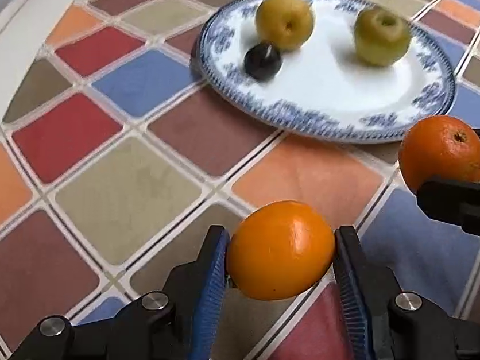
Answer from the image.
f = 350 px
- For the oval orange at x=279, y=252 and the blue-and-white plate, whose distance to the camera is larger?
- The blue-and-white plate
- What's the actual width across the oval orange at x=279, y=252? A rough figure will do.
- About 36 millimeters
